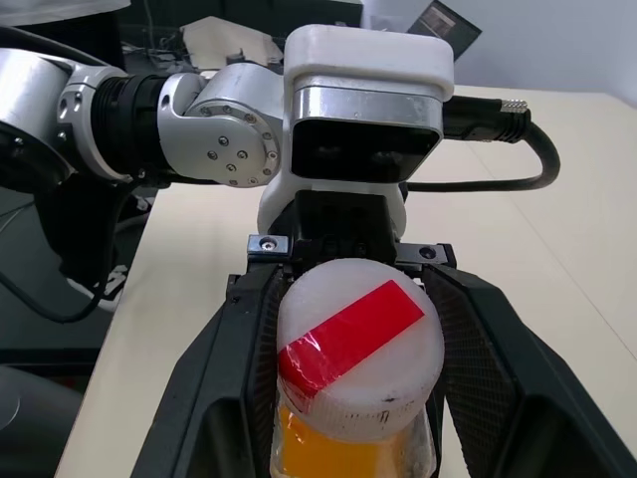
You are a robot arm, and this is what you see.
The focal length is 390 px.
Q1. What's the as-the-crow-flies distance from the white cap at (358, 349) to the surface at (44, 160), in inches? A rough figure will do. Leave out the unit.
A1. 9

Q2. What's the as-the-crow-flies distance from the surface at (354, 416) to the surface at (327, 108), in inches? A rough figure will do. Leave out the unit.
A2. 3

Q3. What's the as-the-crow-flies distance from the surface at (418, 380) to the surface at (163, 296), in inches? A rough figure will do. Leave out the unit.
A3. 11

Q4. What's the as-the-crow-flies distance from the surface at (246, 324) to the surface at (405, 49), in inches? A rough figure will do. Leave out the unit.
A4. 3

